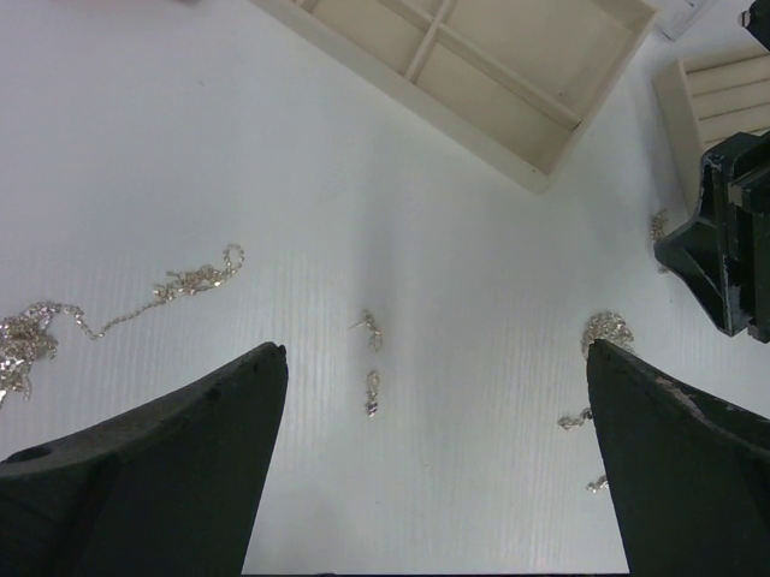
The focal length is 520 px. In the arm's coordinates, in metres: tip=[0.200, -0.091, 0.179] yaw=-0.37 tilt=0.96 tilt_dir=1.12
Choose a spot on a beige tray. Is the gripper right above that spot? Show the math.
Beige tray: pixel (502, 66)
Going straight down, the gripper lands at: (406, 340)
Error right in the picture ~ 0.057 m
Error up in the picture ~ 0.166 m
Picture right, in the arm's axes = (cos(yaw), sin(yaw)) = (cos(-0.37), sin(-0.37)) = (0.932, -0.362)
Picture up, in the arm's axes = (-sin(yaw), cos(yaw)) = (0.362, 0.932)
Move = error right * picture right + error up * picture up = 0.057 * (0.932, -0.362) + 0.166 * (0.362, 0.932) = (0.113, 0.134) m
Goal = tip + move = (0.200, -0.091) + (0.113, 0.134) = (0.313, 0.043) m
Length of the move = sqrt(0.113**2 + 0.134**2) = 0.175 m
Lined up (within 0.02 m)? 0.175 >= 0.02, so no
